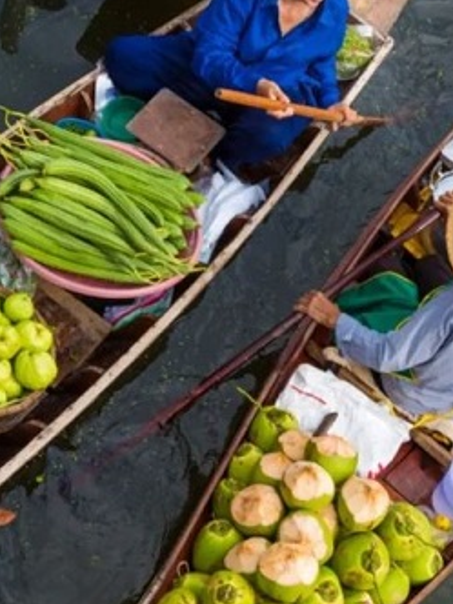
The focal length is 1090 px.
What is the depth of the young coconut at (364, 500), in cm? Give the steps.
Edges: (356, 475), (356, 532)
Real size ≈ 26.5 cm
Size in pixels = 532 − 475 = 57 px
Depth = focal length × real size ÷ size in pixels = 1090 × 26.5 ÷ 57 = 506.8 cm
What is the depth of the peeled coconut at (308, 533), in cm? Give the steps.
Edges: (279, 524), (332, 552)
Real size ≈ 27.0 cm
Size in pixels = √((332 − 279)² + (552 − 524)²) = 60 px
Depth = focal length × real size ÷ size in pixels = 1090 × 27.0 ÷ 60 = 490.5 cm
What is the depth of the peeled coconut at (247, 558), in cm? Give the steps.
Edges: (256, 536), (237, 573)
Real size ≈ 18.3 cm
Size in pixels = √((256 − 237)² + (573 − 536)²) = 42 px
Depth = focal length × real size ÷ size in pixels = 1090 × 18.3 ÷ 42 = 474.9 cm
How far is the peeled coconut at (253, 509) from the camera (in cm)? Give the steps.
Edges: (228, 509), (284, 509)
Real size ≈ 25.0 cm
Size in pixels = 284 − 228 = 56 px
Depth = focal length × real size ÷ size in pixels = 1090 × 25.0 ÷ 56 = 486.6 cm
